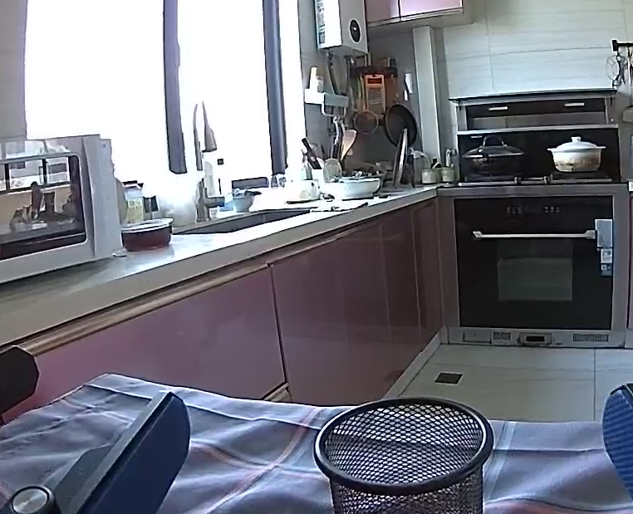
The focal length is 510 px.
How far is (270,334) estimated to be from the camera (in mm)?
1206

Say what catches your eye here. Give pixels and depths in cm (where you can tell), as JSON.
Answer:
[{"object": "black mesh cup", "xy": [405, 502]}, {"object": "microwave", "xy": [30, 209], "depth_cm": 83.7}, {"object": "oven", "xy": [535, 260], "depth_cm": 222.5}]

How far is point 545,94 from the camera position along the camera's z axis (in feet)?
7.998

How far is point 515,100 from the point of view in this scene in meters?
2.523

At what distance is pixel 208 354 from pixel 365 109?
2.102 metres

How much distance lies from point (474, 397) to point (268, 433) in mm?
1678

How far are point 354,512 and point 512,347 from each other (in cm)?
232.8

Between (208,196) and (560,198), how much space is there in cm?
151.2

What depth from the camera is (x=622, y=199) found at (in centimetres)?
194.8

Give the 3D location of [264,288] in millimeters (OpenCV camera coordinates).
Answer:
(-122, 74, 1192)

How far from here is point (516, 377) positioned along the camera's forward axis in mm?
2020

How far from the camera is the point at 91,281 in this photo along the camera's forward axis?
80.9 cm

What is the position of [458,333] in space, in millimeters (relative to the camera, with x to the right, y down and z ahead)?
(708, 389, 2484)

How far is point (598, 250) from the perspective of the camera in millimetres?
2056

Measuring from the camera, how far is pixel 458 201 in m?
2.339

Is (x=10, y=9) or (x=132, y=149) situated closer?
(x=10, y=9)

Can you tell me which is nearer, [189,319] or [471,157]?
[189,319]

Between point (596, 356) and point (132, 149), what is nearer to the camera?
point (132, 149)
